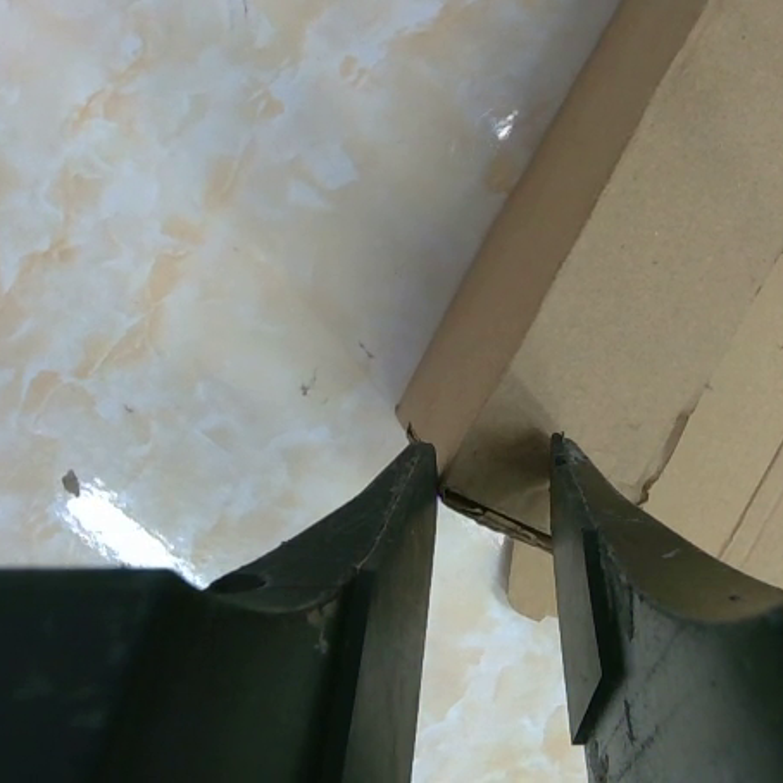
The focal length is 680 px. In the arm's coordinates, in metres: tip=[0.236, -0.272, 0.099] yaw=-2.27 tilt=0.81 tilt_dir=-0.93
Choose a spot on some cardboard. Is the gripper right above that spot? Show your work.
Cardboard: at (737, 214)
Going straight down, the gripper lands at: (490, 456)
Error right in the image ≈ 0.057 m
Error up in the image ≈ 0.053 m
Image right, in the arm's axes = (cos(yaw), sin(yaw)) = (cos(-2.27), sin(-2.27)) = (-0.644, -0.765)
Image up, in the arm's axes = (-sin(yaw), cos(yaw)) = (0.765, -0.644)
Move = error right × image right + error up × image up = 0.057 × (-0.644, -0.765) + 0.053 × (0.765, -0.644) = (0.004, -0.078) m
Target = tip + move = (0.236, -0.272) + (0.004, -0.078) = (0.240, -0.350) m
Distance to move = √(0.004² + (-0.078)²) = 0.078 m
Lined up (within 0.02 m)? 0.078 ≥ 0.02, so no
